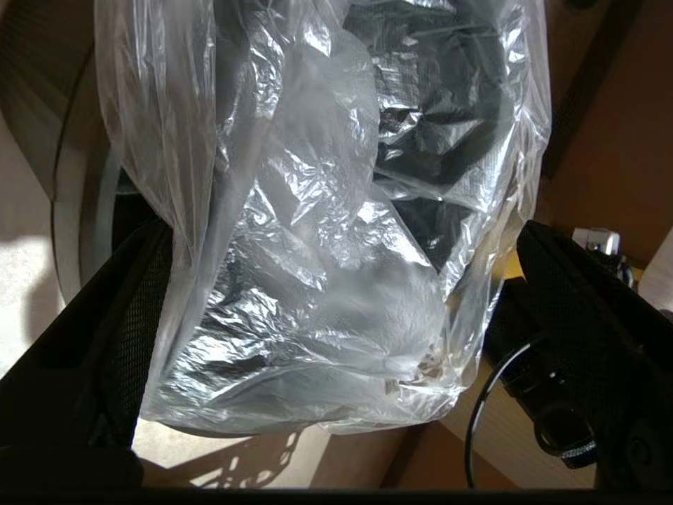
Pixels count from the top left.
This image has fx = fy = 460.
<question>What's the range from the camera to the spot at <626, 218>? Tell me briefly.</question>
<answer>It's about 90 cm away.</answer>
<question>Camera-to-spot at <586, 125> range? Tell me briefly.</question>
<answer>That's 94 cm.</answer>
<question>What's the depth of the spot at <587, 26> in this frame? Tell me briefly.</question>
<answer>Roughly 89 cm from the viewpoint.</answer>
